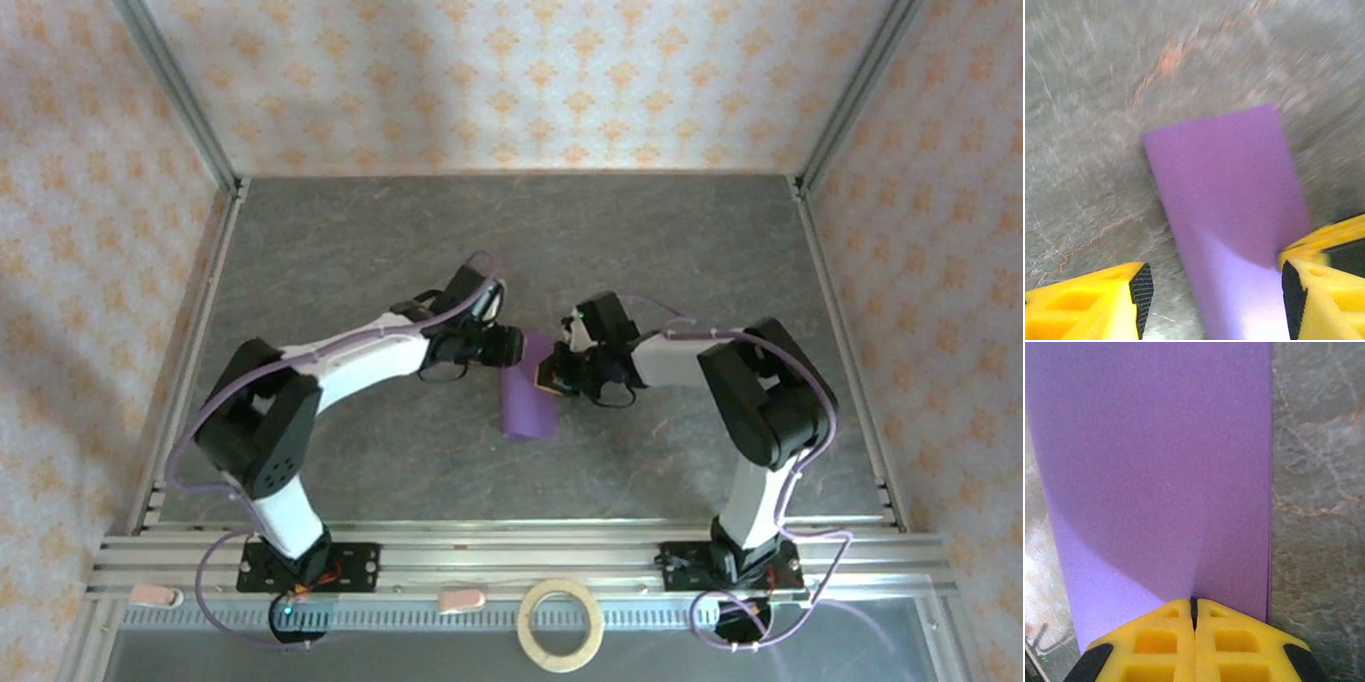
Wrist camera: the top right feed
Measured sideways from the fingers, the position of the paper at (1227, 184) is 0.8 centimetres right.
